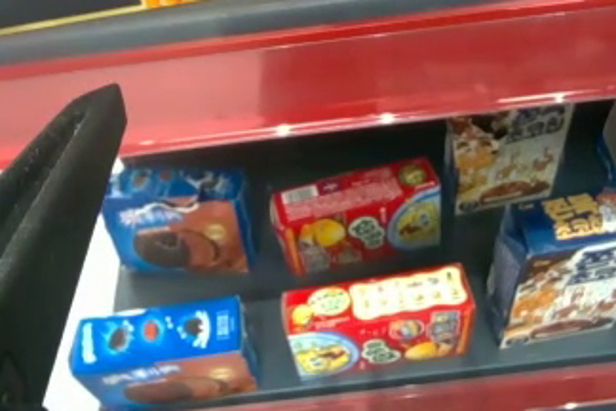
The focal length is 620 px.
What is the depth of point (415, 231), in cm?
55.6
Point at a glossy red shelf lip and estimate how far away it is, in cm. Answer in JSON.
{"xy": [592, 44], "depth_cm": 22.9}
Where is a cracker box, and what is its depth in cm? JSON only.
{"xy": [373, 322], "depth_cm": 46.3}
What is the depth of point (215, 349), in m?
0.456
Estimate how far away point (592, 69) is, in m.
0.233
